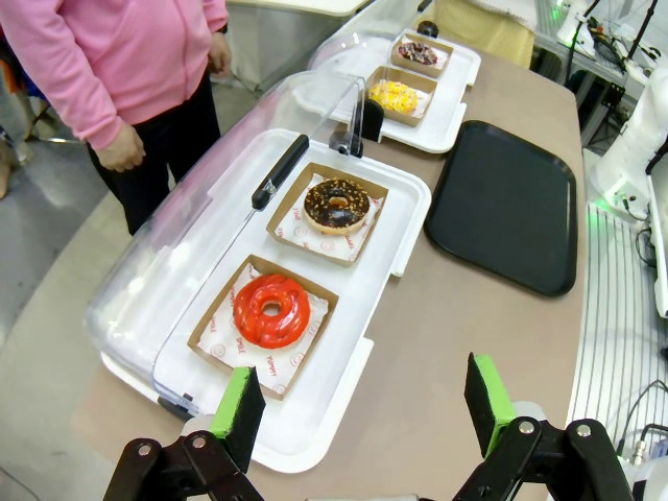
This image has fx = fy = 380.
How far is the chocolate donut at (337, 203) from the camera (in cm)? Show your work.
Physical size ≈ 9.2 cm
Edges: (304, 203), (368, 208)
Size in pixels = √((368 − 304)² + (208 − 203)²) = 64 px
Depth = focal length × physical size / size in pixels = 380 × 9.2 / 64 = 54.6 cm
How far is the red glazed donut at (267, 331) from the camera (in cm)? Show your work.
Physical size ≈ 8.8 cm
Edges: (234, 311), (309, 311)
Size in pixels = 309 − 234 = 75 px
Depth = focal length × physical size / size in pixels = 380 × 8.8 / 75 = 44.6 cm
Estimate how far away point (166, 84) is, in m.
0.693
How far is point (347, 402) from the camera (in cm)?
39.5
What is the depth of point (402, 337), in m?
0.468
